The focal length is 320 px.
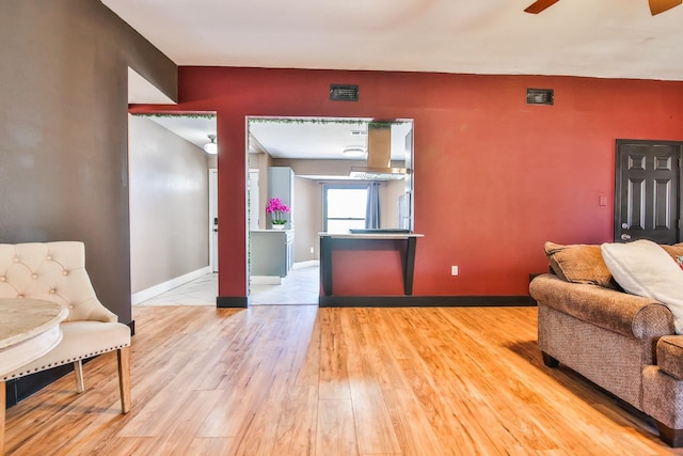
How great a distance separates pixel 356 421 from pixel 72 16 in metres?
3.23

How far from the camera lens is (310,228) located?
789 centimetres

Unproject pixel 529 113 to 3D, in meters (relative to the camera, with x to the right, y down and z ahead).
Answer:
(2.29, -1.39, 3.90)

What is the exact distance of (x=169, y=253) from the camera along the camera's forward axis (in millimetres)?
4895

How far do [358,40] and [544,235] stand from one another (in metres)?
3.12

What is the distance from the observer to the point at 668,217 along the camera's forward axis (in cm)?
399

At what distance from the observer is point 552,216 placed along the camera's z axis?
394 cm

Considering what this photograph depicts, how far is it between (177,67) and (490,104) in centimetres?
370

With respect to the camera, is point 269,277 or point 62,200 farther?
point 269,277

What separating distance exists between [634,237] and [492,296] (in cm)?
193

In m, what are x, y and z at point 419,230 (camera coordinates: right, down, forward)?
(0.95, 0.03, 3.88)

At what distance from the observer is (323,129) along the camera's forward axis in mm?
4977

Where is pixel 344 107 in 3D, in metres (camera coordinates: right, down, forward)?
(0.03, -1.43, 3.82)

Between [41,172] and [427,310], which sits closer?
[41,172]

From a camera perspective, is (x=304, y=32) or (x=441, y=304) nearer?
(x=304, y=32)

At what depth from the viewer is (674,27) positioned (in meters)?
2.88

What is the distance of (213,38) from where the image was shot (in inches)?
123

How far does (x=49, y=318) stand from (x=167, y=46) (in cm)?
319

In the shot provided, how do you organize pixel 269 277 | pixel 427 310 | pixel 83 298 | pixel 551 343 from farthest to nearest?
pixel 269 277 → pixel 427 310 → pixel 551 343 → pixel 83 298

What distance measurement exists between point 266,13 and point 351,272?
9.07 ft

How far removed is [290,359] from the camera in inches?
94.8

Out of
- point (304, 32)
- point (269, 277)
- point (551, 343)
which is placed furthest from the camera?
point (269, 277)

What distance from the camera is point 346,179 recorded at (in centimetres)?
807
